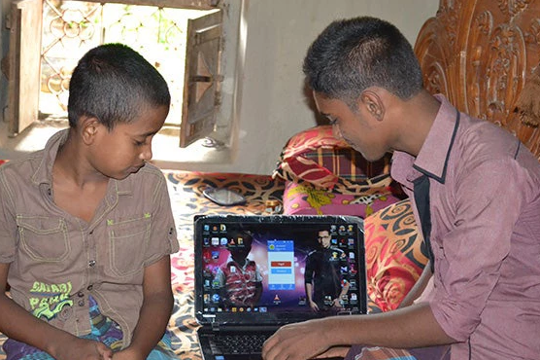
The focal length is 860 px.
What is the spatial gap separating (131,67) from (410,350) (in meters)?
0.92

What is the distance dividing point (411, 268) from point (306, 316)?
0.38m

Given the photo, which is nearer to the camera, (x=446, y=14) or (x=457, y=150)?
(x=457, y=150)

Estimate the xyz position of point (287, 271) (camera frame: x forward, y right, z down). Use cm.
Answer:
(250, 5, 27)

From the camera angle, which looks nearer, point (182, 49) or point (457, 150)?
point (457, 150)

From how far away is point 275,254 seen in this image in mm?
2499

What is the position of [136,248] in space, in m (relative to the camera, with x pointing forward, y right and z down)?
(2.10, -0.33, 0.17)

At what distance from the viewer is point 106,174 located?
1976mm

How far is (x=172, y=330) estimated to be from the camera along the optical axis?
99.6 inches

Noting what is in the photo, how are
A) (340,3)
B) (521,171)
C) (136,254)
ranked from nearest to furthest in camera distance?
(521,171)
(136,254)
(340,3)

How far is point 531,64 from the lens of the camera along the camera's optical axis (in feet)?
8.33

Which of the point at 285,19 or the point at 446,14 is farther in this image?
the point at 285,19

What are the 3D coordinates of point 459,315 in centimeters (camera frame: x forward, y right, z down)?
(177, 39, 28)

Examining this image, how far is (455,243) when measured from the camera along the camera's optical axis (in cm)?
175

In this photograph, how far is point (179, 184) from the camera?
3.85 m

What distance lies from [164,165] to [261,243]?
5.97 ft

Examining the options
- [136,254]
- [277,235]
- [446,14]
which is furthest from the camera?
[446,14]

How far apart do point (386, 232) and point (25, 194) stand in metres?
1.29

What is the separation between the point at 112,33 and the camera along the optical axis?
4436 mm

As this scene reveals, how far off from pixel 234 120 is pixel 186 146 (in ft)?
1.06

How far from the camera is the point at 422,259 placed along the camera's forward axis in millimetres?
2601

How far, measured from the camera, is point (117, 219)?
2.07 m

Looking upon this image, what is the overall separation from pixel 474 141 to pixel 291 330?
0.56 meters
